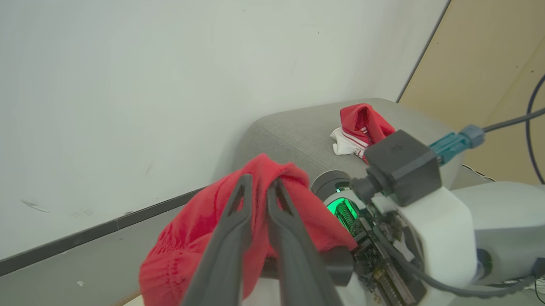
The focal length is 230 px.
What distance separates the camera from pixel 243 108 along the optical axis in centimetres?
72.8

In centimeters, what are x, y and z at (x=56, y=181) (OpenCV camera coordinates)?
(-45.1, 5.9, 46.0)

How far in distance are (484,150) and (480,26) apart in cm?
76.4

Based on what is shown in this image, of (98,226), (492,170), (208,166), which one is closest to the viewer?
(98,226)

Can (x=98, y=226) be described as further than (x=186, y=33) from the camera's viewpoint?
Yes

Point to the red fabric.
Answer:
[183,260]

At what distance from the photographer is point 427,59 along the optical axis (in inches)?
63.52

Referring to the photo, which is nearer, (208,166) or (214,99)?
(214,99)

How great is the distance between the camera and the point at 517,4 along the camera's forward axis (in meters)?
1.238

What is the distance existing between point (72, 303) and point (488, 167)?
6.973ft

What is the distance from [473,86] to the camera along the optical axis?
58.80 inches

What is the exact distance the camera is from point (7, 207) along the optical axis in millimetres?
416

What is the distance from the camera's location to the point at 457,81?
5.048 ft

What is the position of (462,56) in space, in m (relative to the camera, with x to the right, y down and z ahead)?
(1.208, -0.616, 1.484)

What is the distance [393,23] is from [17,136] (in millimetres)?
1372

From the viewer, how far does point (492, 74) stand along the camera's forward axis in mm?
1409

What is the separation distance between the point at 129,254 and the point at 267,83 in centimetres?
61.9

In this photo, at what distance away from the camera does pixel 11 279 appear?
46.3 cm
